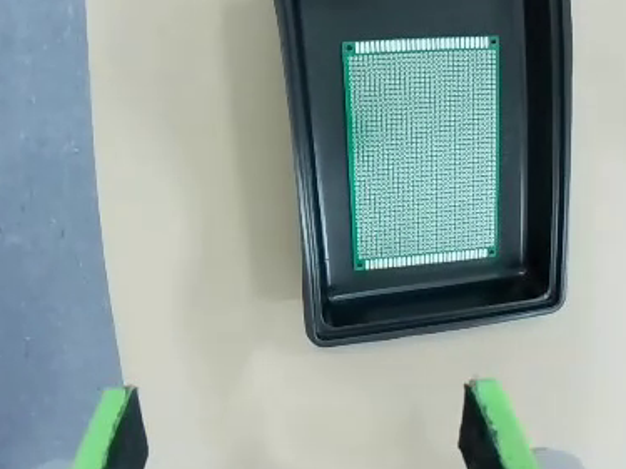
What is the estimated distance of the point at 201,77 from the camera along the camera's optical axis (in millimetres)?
282

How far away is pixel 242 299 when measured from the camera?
32.4cm

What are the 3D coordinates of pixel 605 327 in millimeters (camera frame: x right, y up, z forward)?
(186, -61, 350)

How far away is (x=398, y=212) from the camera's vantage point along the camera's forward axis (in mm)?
311

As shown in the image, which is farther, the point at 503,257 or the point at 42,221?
the point at 42,221

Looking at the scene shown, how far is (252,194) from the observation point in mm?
304

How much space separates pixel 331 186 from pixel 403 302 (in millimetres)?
73

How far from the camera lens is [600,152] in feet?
1.017

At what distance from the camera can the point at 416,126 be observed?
29.6 centimetres

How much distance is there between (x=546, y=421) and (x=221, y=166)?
269 millimetres

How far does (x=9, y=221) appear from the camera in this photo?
1194 mm

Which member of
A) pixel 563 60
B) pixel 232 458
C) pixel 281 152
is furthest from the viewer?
pixel 232 458

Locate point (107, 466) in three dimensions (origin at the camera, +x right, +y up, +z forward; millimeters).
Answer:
(-46, -53, 125)

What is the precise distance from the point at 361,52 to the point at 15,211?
1124 millimetres

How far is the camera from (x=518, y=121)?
29.7 cm

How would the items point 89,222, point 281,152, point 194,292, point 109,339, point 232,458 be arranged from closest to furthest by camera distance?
1. point 281,152
2. point 194,292
3. point 232,458
4. point 89,222
5. point 109,339

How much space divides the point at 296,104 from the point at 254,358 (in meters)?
0.152

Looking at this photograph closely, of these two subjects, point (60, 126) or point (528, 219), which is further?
point (60, 126)

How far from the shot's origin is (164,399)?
34.3 cm

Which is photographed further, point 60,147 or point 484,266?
point 60,147

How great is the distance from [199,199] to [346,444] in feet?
0.592

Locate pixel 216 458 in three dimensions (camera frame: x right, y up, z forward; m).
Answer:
(-0.061, -0.142, 0.361)

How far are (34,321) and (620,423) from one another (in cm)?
124.9
